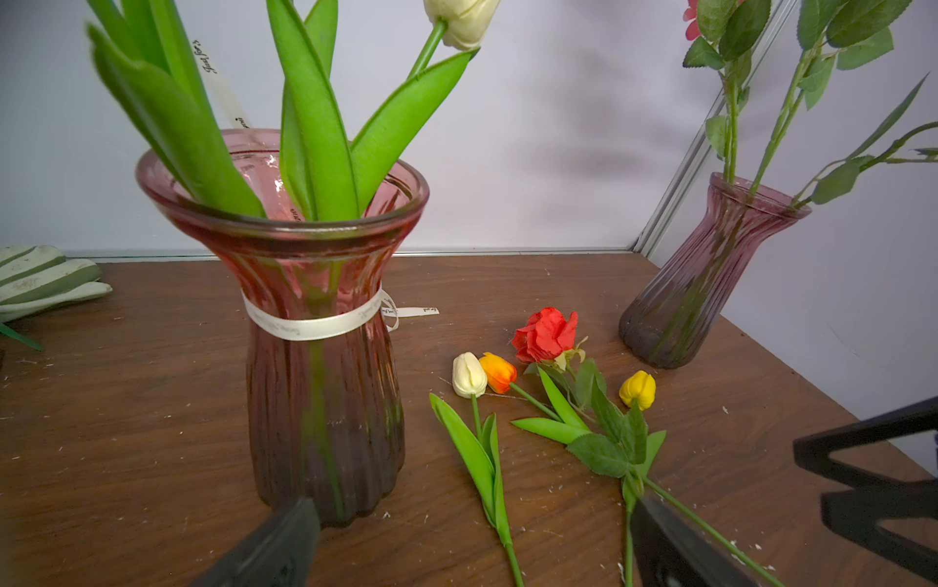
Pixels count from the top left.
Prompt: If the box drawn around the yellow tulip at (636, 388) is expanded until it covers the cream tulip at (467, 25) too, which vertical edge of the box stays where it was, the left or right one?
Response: Right.

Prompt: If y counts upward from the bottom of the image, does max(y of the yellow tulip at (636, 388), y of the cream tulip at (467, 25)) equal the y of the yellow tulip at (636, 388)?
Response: No.

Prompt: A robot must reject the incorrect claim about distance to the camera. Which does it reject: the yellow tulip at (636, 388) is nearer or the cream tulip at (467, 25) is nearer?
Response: The yellow tulip is nearer.

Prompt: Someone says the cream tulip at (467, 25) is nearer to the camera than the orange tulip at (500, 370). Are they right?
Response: Yes.

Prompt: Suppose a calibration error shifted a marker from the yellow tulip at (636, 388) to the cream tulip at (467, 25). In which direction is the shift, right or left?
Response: Left.

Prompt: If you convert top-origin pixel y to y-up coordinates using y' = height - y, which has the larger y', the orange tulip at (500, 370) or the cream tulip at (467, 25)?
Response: The cream tulip.

